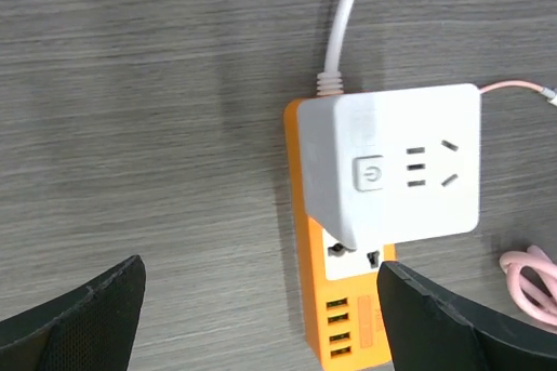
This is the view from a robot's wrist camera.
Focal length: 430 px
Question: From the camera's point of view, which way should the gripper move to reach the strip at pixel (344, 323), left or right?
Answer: right

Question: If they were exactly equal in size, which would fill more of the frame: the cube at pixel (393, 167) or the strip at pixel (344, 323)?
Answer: the cube

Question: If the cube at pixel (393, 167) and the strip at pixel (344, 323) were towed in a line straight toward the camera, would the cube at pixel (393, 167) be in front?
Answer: yes

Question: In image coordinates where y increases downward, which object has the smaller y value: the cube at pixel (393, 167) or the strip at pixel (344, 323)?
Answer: the cube

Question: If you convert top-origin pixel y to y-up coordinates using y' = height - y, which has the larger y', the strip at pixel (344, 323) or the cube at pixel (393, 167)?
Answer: the cube

